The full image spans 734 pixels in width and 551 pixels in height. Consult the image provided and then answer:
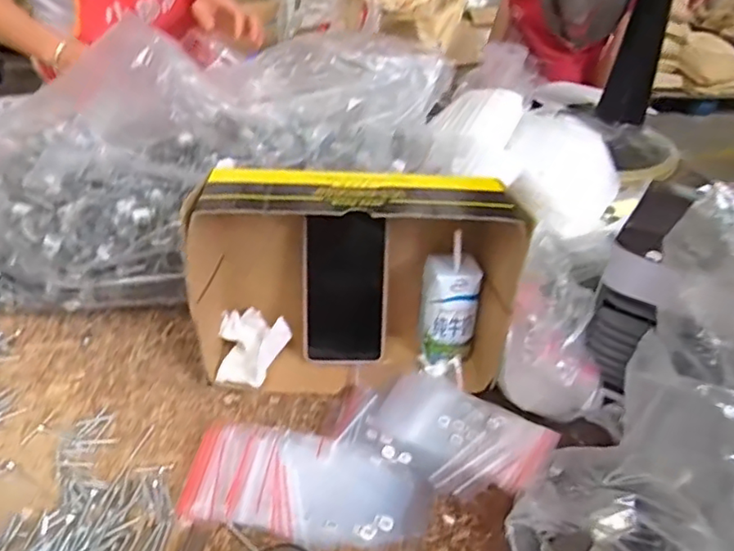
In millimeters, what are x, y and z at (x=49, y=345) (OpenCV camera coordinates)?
(-322, 71, 586)

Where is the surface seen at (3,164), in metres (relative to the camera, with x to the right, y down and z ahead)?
(-0.362, -0.111, 0.577)

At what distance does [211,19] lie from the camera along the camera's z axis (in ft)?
3.24

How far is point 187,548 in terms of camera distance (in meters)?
0.42

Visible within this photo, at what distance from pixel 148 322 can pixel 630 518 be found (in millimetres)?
492

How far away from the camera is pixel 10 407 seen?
0.51m

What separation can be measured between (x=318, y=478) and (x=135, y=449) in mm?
159

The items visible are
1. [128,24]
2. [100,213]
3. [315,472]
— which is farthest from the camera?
[100,213]

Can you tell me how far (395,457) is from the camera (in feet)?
1.61

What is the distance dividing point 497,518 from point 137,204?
0.42m

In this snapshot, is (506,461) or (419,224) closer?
(506,461)

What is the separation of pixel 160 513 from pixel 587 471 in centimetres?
32.2

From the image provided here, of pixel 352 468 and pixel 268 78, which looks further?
pixel 268 78

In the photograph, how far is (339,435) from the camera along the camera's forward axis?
19.81 inches

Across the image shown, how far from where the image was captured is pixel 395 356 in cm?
59.1

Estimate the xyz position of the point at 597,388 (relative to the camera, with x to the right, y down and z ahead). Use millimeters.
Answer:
(212, 104, 536)

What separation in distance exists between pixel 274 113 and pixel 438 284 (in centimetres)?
25.3

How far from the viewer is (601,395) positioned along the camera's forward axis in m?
0.54

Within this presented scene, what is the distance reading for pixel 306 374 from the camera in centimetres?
57.0

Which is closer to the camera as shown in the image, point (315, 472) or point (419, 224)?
point (315, 472)

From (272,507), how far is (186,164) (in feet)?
1.18

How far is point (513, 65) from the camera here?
3.581 ft

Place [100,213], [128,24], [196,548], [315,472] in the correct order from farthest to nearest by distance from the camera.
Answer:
[100,213], [128,24], [315,472], [196,548]
